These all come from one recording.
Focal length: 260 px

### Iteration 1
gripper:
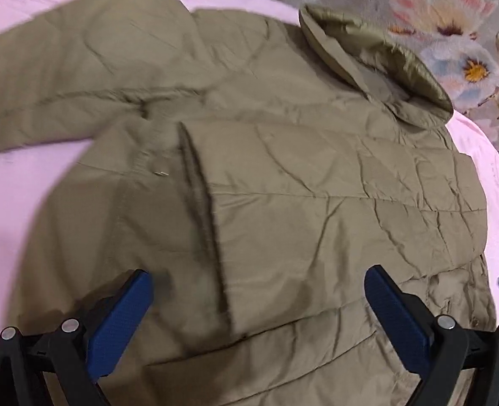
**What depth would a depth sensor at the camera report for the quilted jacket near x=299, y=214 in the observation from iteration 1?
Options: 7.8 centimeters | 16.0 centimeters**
16.0 centimeters


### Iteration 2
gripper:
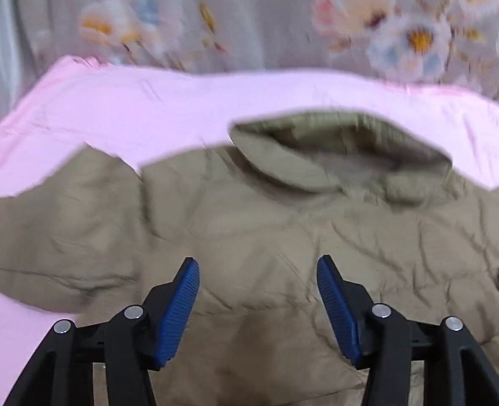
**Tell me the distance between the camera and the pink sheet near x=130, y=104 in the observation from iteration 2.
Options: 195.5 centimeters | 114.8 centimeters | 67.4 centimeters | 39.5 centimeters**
39.5 centimeters


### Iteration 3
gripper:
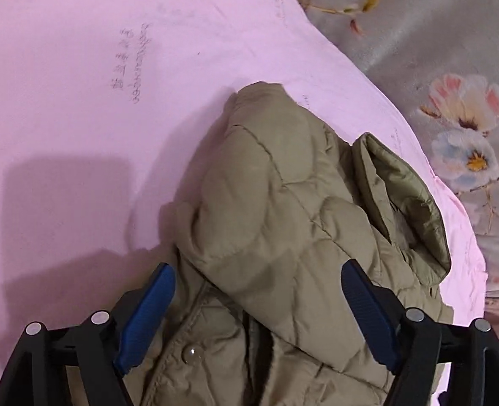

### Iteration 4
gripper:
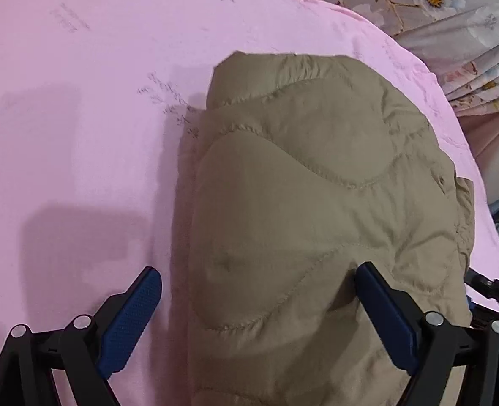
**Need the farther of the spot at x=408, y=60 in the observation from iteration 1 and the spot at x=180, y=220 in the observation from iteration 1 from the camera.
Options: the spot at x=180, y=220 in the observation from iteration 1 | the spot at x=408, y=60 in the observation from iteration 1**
the spot at x=408, y=60 in the observation from iteration 1


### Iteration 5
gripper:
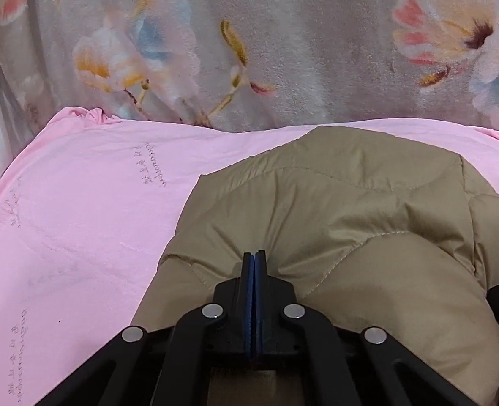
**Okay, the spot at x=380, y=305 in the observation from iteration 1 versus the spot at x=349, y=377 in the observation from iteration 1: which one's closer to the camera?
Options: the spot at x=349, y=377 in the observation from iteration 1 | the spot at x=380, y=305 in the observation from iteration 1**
the spot at x=380, y=305 in the observation from iteration 1

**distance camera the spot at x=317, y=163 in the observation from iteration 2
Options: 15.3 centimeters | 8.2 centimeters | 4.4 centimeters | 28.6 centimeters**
28.6 centimeters

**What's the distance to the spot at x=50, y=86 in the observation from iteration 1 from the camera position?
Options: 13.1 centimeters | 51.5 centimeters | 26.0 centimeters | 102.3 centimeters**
13.1 centimeters

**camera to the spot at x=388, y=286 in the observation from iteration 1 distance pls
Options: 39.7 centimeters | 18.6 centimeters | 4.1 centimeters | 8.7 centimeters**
8.7 centimeters

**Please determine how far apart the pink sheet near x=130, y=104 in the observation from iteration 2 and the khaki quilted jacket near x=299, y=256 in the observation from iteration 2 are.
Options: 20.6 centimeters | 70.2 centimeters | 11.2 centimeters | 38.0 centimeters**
38.0 centimeters

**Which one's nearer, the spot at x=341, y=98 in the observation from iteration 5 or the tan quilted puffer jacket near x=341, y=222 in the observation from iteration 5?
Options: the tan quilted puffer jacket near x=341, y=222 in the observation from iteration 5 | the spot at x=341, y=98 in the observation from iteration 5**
the tan quilted puffer jacket near x=341, y=222 in the observation from iteration 5

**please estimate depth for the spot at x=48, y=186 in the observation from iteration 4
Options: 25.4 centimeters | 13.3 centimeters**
13.3 centimeters

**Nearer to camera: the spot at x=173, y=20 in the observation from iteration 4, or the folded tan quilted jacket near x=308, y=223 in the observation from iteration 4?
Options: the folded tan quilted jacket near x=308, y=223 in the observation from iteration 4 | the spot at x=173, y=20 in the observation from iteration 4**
the folded tan quilted jacket near x=308, y=223 in the observation from iteration 4

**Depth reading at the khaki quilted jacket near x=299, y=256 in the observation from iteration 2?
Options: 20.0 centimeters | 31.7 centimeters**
20.0 centimeters

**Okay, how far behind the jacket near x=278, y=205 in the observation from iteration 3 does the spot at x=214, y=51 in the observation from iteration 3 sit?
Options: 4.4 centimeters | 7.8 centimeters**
7.8 centimeters

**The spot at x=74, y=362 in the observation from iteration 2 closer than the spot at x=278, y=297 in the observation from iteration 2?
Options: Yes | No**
Yes

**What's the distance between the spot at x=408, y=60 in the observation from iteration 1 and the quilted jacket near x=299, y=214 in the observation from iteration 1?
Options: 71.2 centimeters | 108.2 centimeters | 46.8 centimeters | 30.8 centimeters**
30.8 centimeters

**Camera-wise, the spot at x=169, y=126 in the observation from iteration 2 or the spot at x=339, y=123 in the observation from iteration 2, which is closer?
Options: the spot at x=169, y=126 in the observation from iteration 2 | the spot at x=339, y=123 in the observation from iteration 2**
the spot at x=339, y=123 in the observation from iteration 2

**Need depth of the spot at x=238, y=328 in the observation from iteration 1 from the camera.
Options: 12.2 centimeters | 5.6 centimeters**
12.2 centimeters

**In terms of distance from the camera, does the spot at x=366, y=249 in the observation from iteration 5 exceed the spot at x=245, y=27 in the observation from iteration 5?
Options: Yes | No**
No

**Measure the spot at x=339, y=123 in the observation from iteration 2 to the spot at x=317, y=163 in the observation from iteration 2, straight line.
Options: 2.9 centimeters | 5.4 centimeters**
5.4 centimeters

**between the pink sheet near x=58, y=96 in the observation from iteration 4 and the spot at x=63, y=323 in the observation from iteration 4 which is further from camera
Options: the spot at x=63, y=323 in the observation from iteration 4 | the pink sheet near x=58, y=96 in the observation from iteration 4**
the pink sheet near x=58, y=96 in the observation from iteration 4

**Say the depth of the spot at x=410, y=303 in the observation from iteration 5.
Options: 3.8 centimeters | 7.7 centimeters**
7.7 centimeters

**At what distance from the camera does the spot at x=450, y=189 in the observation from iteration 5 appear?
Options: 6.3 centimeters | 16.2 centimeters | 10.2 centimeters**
10.2 centimeters

